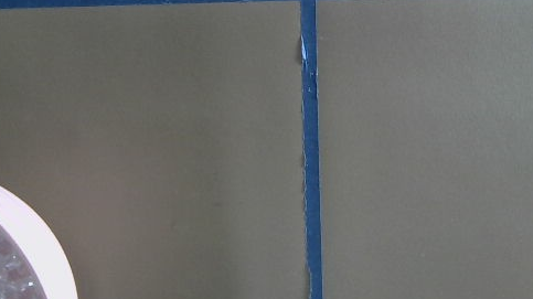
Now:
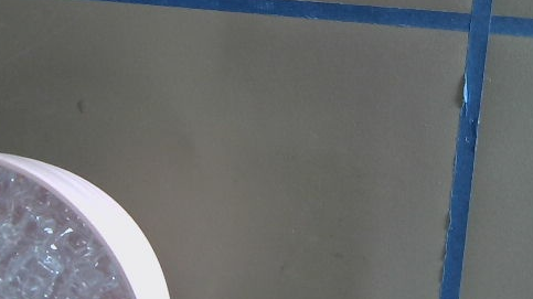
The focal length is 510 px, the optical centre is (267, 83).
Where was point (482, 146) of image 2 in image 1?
[322, 93]
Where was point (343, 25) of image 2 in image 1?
[196, 7]
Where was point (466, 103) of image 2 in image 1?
[305, 59]
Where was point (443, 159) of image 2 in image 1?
[292, 109]
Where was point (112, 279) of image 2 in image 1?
[12, 258]
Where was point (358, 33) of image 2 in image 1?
[209, 12]
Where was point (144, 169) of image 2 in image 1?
[33, 159]
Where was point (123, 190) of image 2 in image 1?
[16, 181]
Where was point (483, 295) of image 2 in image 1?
[339, 215]
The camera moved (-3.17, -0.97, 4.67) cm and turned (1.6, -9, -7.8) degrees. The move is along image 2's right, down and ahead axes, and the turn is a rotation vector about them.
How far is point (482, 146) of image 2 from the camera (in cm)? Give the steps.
Match in image 1: (322, 93)
Lens distortion: small
With the camera's turn undone = (322, 93) rotated by (-1.6, 9, 7.8) degrees = (402, 121)
Disparity in x = 402 − 482 = -80 px
Pixels from centre = 402 − 267 = 135 px
Depth = (focal length × move right − pixels from centre × move ahead) ÷ disparity = (510 × (-3.17) − 135 × 4.67) ÷ (-80) = (-1616.7 − 630.45) ÷ (-80) = -2247.15 ÷ (-80) = 28.1 cm
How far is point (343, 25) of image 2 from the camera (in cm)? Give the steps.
Match in image 1: (196, 7)
Lens distortion: small
With the camera's turn undone = (196, 7) rotated by (-1.6, 9, 7.8) degrees = (286, 19)
Disparity in x = 286 − 343 = -57 px
Pixels from centre = 286 − 267 = 19 px
Depth = (focal length × move right − pixels from centre × move ahead) ÷ disparity = (510 × (-3.17) − 19 × 4.67) ÷ (-57) = (-1616.7 − 88.73) ÷ (-57) = -1705.43 ÷ (-57) = 29.9 cm
